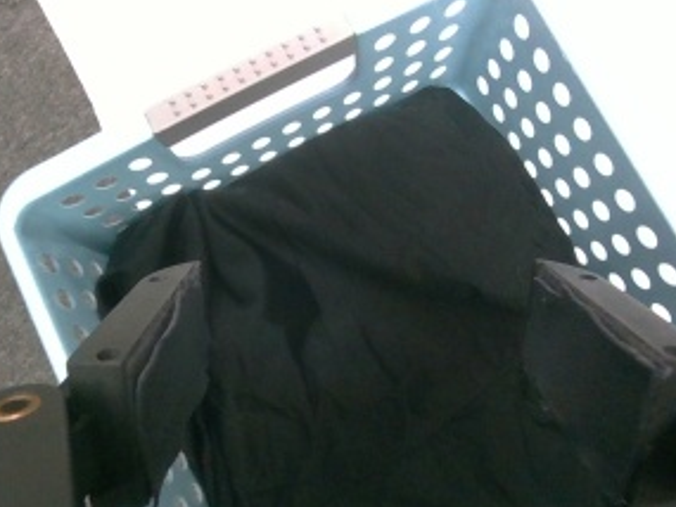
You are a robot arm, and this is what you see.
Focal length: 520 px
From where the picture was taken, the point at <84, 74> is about 0.267 m away.
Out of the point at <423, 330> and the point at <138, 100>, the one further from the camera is the point at <138, 100>.
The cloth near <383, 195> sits 0.233 m from the camera.
